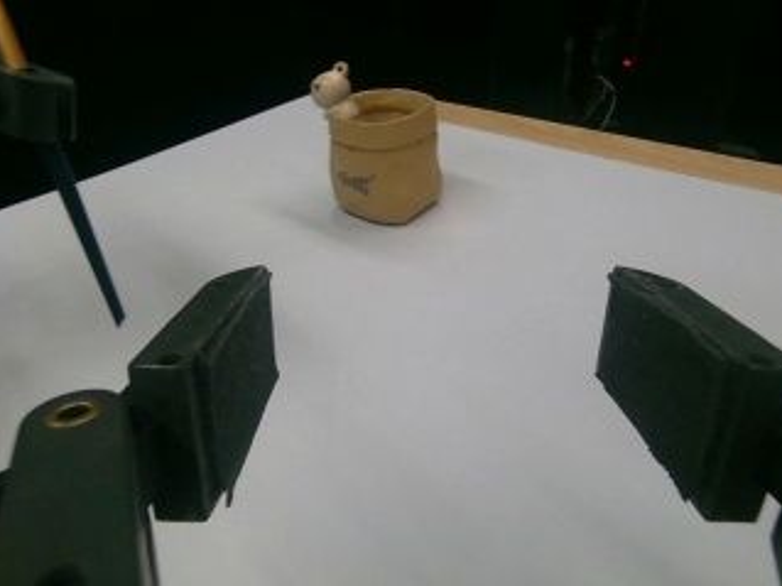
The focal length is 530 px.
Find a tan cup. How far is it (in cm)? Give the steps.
Position in the image: (383, 165)
Endpoints: (331, 159), (436, 155)
Size in pixels = √((436 - 331)² + (159 - 155)²) = 105 px
Physical size ≈ 7.4 cm
Distance from the camera = focal length · physical size / size in pixels = 530 · 7.4 / 105 = 37.4 cm
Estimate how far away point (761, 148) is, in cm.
157.8
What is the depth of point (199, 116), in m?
0.81
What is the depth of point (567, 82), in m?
1.62
